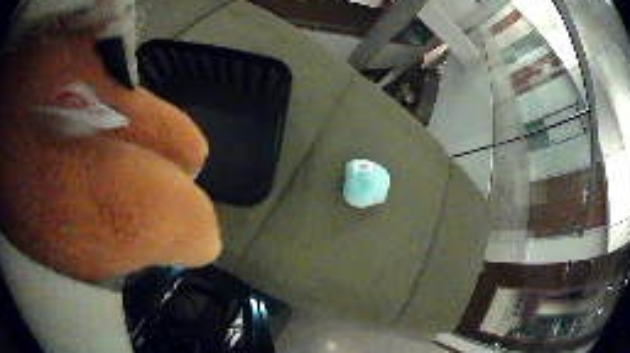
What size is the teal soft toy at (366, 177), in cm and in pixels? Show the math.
Real span ≈ 11.3 cm
Edges: (366, 160), (366, 207)
Span in the image = 207 − 160 = 47 px
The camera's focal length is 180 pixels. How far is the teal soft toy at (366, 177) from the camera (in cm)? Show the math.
Depth = focal length × real span / span in the image = 180 × 11.3 / 47 = 43.3 cm
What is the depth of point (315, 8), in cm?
370.5
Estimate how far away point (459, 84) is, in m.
3.405
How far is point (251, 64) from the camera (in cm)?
36.5
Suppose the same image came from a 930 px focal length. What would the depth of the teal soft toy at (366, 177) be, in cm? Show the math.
Depth = focal length × real span / span in the image = 930 × 11.3 / 47 = 223.6 cm
